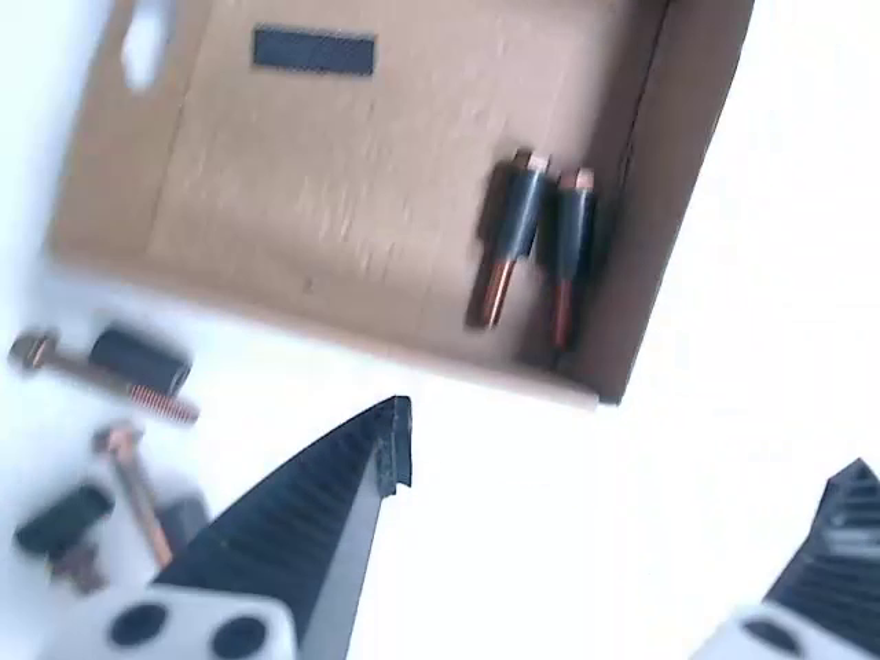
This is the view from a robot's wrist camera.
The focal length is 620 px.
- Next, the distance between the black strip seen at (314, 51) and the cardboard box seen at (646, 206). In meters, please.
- 0.147 metres
